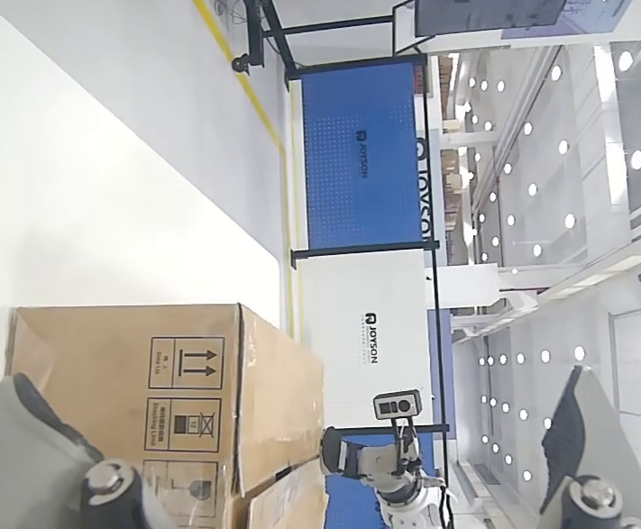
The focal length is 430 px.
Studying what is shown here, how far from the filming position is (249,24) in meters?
2.738

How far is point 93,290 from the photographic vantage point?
38.9 cm

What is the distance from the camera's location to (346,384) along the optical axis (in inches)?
126.25

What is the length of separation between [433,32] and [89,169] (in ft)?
9.150

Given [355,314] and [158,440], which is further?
[355,314]

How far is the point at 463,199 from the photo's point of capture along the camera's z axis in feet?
21.907

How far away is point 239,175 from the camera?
102.92 inches

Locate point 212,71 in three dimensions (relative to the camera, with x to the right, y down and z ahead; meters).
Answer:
(-0.528, -0.938, 2.388)

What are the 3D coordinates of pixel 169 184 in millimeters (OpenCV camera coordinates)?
(-173, -89, 538)

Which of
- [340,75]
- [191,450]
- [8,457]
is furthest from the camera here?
[340,75]

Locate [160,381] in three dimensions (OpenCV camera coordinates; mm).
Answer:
(-97, 70, 260)

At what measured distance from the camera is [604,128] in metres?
5.324

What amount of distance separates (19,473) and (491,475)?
318.81 inches

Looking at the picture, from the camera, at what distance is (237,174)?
2.588 meters

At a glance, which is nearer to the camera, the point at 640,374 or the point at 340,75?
the point at 340,75

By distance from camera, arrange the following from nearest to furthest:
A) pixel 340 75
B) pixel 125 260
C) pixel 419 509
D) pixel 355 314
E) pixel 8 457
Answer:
1. pixel 8 457
2. pixel 125 260
3. pixel 419 509
4. pixel 355 314
5. pixel 340 75

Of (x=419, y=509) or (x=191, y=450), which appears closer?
(x=191, y=450)

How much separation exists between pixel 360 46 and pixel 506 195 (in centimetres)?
404.0

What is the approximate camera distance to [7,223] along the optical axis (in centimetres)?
31.4

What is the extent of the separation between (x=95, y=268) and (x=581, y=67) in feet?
21.373

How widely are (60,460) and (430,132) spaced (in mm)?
3807

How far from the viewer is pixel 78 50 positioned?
55.21 inches

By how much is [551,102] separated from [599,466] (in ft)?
23.089
